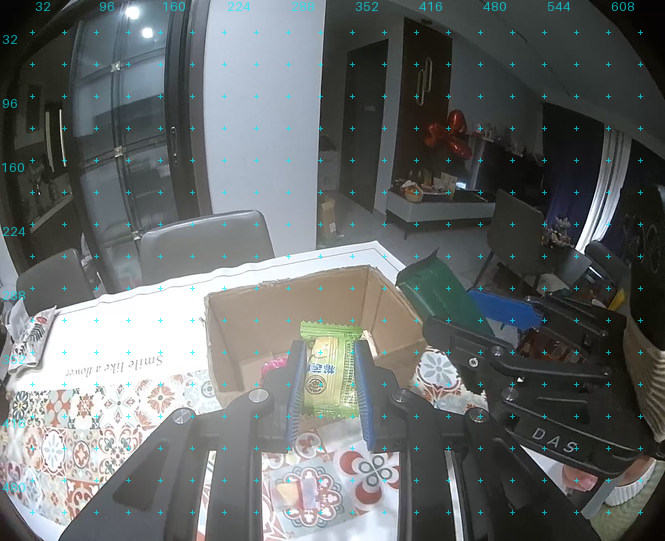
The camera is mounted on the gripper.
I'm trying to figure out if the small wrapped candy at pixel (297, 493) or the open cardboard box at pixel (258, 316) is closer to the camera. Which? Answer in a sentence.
Between the open cardboard box at pixel (258, 316) and the small wrapped candy at pixel (297, 493), the nearer to the camera turns out to be the small wrapped candy.
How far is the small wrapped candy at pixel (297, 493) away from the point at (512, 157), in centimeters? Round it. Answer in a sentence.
A string stretched from the small wrapped candy at pixel (297, 493) to the point at (512, 157) would measure 412 centimeters.
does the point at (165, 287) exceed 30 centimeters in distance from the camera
Yes.
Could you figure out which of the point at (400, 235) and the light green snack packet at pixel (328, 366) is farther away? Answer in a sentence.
Between the light green snack packet at pixel (328, 366) and the point at (400, 235), the one that lies farther from the camera is the point at (400, 235).
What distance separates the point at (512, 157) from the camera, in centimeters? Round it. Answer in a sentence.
The distance between the lens and the point at (512, 157) is 263 centimeters.
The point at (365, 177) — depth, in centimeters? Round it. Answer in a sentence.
The range from the camera to the point at (365, 177) is 289 centimeters.
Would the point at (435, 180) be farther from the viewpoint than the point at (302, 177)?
Yes.
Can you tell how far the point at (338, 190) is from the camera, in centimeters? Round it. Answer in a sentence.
In this image, the depth of the point at (338, 190) is roughly 356 centimeters.
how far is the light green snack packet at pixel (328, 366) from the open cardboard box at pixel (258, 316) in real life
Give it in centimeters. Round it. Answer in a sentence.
The actual distance between the open cardboard box at pixel (258, 316) and the light green snack packet at pixel (328, 366) is close to 25 centimeters.
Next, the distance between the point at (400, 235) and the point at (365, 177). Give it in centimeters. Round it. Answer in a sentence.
The vector from the point at (400, 235) to the point at (365, 177) has a length of 95 centimeters.
